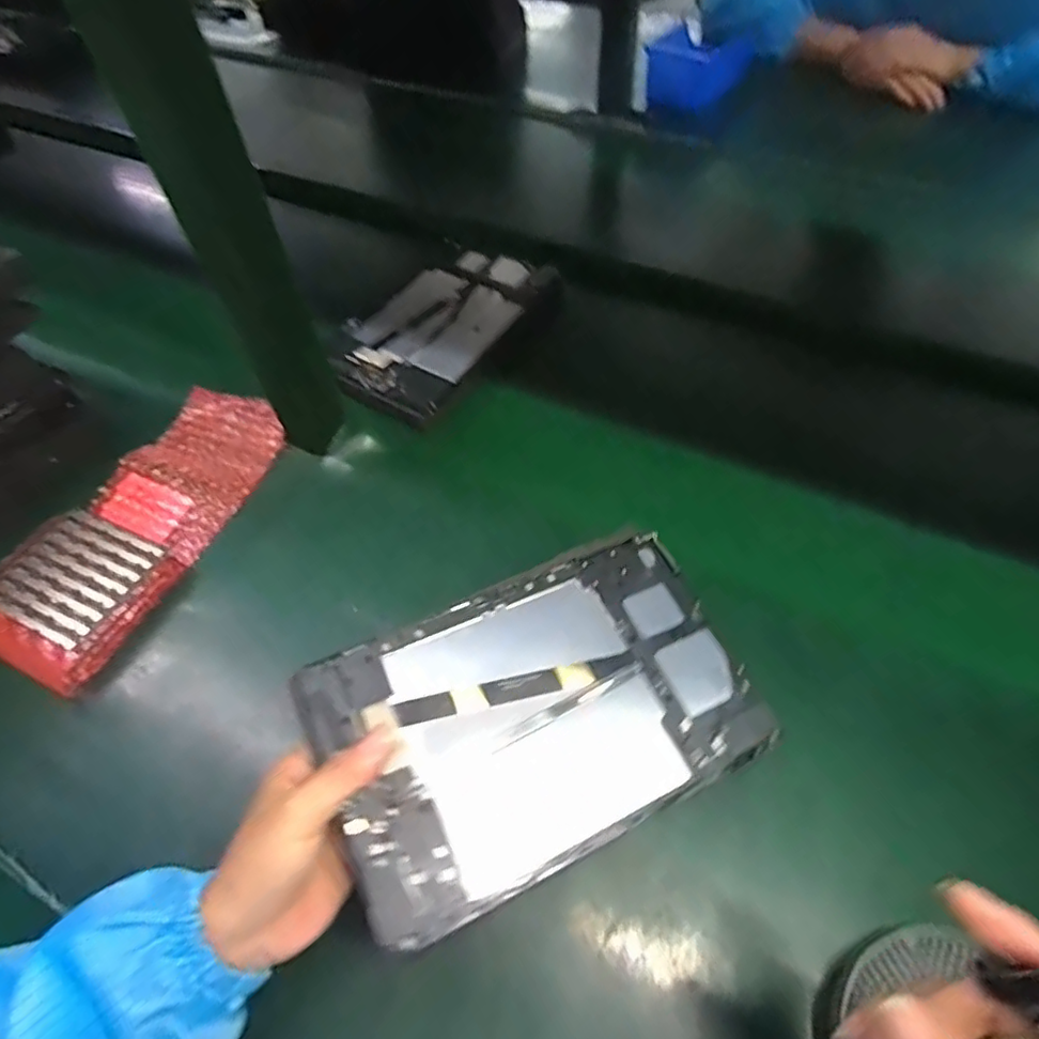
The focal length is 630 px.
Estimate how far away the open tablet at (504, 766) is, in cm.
35.2
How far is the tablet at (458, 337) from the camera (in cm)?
63.2
